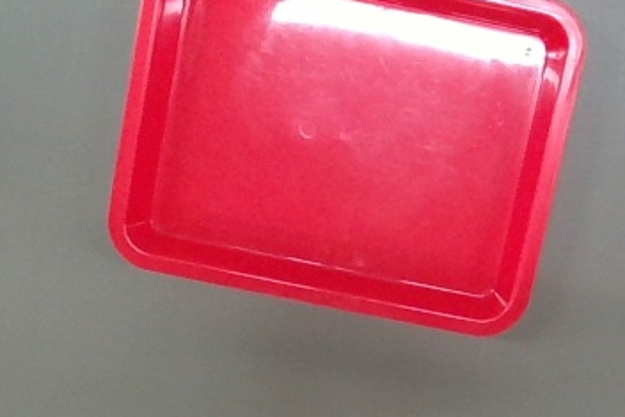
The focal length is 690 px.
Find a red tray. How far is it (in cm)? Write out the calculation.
Pixel: (132, 238)
Edge pixels: (128, 89), (558, 175)
Span in the image = sqrt((558 - 128)**2 + (175 - 89)**2) = 439 px
Actual span ~ 32.8 cm
Depth = focal length * actual span / span in the image = 690 * 32.8 / 439 = 51.6 cm
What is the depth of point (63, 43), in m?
0.541
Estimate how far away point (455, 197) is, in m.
0.550
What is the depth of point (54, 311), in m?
0.569
